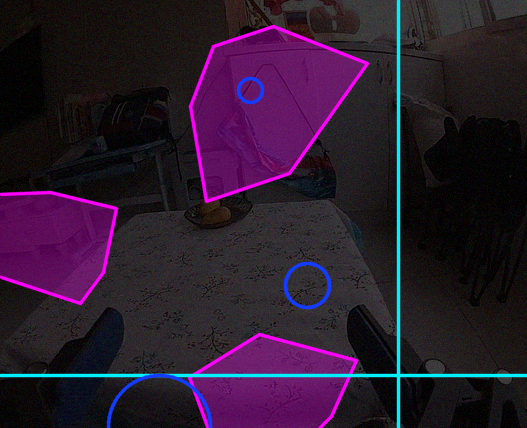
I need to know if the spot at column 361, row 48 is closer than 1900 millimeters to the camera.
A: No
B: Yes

B

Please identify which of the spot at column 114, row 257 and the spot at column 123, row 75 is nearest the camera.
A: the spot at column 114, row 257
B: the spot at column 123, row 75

A

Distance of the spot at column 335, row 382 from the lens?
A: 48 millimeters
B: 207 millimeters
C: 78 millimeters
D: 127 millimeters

B

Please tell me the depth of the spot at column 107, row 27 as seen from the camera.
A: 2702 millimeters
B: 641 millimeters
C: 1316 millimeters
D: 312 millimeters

C

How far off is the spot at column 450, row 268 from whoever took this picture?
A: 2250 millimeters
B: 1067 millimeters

B

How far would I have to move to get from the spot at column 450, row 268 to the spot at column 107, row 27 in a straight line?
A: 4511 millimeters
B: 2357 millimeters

B

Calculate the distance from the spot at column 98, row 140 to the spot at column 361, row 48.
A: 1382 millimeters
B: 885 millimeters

A

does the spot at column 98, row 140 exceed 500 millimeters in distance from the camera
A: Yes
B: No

A

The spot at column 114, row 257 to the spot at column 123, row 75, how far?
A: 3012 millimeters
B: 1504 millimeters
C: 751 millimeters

B

